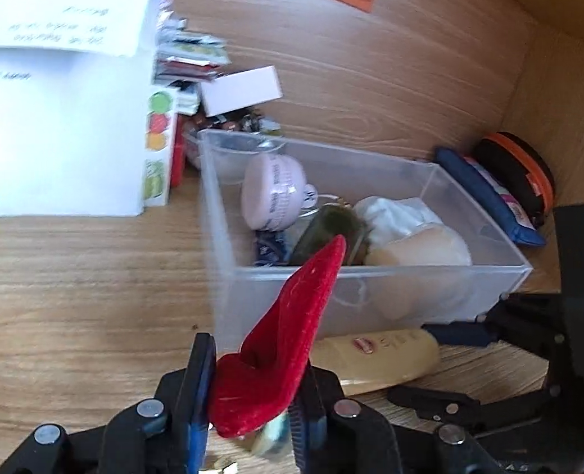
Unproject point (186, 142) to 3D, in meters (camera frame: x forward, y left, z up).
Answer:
(0.302, 0.095, 0.089)

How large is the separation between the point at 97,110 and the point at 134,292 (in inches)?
5.36

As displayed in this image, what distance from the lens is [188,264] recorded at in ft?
0.807

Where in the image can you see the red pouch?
(285, 342)

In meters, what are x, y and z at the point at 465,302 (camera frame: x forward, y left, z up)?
(0.244, -0.138, -0.049)

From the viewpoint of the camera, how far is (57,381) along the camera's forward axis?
5.75 inches

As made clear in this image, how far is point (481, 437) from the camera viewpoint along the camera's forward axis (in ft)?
0.427

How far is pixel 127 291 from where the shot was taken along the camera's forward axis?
0.210 meters

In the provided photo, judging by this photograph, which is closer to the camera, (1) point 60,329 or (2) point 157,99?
(1) point 60,329

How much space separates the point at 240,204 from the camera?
31.2 centimetres

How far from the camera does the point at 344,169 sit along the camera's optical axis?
1.039 ft

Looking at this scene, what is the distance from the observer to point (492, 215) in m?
0.394

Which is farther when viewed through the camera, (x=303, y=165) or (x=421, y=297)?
(x=303, y=165)

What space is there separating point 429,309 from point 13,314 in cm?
28.6

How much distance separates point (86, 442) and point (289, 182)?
8.61 inches

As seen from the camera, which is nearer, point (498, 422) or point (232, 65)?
point (498, 422)

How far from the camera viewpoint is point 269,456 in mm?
152

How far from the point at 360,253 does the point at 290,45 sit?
9.29 inches
